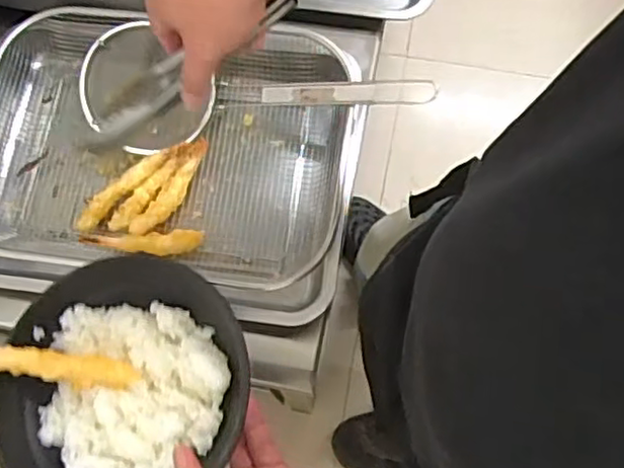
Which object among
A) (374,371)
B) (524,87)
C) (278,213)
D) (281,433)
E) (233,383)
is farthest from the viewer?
(524,87)

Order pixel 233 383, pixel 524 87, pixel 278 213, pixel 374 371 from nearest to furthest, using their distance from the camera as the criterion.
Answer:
pixel 233 383
pixel 374 371
pixel 278 213
pixel 524 87

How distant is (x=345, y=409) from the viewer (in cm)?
131.9

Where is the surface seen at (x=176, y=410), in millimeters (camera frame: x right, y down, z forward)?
(-94, 122, 467)

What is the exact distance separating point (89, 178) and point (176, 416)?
314mm

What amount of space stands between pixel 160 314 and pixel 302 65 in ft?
1.05

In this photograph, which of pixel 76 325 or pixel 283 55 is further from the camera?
pixel 283 55

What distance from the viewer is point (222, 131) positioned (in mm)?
698

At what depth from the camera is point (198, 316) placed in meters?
0.49

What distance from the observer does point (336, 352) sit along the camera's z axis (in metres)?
1.39

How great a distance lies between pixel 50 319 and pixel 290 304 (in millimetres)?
226

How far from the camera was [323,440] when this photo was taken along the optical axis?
1.30m

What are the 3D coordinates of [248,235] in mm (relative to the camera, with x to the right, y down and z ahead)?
(-63, 1, 671)

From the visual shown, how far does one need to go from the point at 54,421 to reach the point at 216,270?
232mm

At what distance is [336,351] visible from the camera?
139.0 cm

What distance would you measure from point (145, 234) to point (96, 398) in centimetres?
20.5

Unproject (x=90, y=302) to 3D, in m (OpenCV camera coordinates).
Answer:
(-0.164, 0.051, 0.495)

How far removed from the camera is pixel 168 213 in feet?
2.15

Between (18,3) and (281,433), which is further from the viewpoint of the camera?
(281,433)

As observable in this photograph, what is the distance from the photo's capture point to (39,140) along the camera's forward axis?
2.311 feet

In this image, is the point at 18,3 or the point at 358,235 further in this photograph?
the point at 358,235

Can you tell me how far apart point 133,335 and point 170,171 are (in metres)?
0.23

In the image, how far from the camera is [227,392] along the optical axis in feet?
1.53
